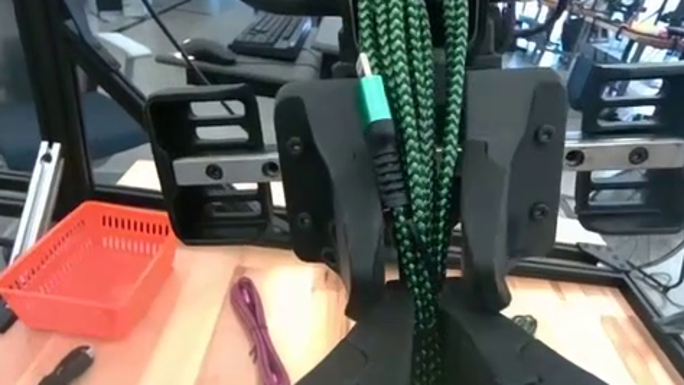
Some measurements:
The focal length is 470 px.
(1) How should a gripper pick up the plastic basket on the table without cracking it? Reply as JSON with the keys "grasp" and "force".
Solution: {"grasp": "pinch the rim of one side wall", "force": "gentle"}
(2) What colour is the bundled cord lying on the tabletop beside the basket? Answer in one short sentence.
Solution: The bundled cord is purple.
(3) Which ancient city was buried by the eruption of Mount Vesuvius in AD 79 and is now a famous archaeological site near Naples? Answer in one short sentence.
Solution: The city was Pompeii.
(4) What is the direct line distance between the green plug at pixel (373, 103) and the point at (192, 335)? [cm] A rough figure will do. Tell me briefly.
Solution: 42 centimetres or so.
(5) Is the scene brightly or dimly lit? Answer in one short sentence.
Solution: The scene is brightly lit.
